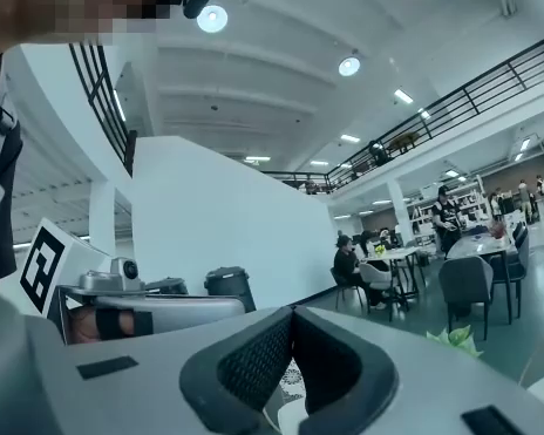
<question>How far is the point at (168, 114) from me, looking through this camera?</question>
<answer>Approximately 489.4 cm.</answer>
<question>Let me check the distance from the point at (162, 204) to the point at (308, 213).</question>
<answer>approx 278.8 cm</answer>
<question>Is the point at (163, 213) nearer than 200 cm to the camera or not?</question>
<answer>no</answer>
